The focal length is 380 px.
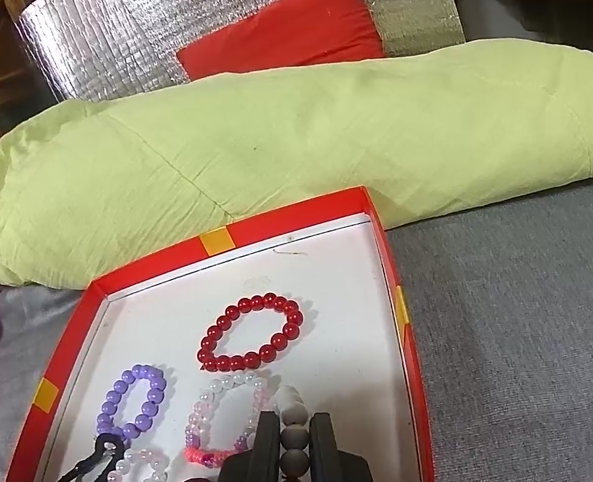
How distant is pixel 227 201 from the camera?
30.0 cm

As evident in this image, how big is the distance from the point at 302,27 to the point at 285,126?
0.538 m

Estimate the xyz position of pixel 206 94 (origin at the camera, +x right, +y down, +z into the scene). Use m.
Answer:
(-0.079, -0.136, 0.319)

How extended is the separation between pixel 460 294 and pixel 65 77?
1036mm

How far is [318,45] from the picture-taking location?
68.7cm

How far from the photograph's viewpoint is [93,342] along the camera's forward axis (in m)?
0.294

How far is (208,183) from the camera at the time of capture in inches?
11.74

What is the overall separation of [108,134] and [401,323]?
30.8 centimetres

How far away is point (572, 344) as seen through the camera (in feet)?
0.505

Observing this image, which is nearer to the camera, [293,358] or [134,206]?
[293,358]

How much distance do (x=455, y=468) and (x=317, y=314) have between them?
0.395 ft

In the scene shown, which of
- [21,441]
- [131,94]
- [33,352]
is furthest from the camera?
[131,94]

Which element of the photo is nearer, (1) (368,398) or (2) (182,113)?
(1) (368,398)

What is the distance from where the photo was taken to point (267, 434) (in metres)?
0.099

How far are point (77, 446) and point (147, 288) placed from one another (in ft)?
0.514

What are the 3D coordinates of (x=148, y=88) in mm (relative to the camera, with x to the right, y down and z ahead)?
(-357, -399, 840)

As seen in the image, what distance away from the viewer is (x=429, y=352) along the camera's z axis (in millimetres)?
182

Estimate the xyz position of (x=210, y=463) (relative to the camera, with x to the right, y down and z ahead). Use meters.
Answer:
(-0.043, 0.107, 0.157)

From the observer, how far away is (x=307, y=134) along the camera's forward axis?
0.280 metres

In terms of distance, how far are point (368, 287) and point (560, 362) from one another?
0.121 metres

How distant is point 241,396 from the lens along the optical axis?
0.619 feet

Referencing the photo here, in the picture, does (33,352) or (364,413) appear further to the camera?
(33,352)

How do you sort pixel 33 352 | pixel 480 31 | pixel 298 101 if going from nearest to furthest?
pixel 298 101 < pixel 33 352 < pixel 480 31
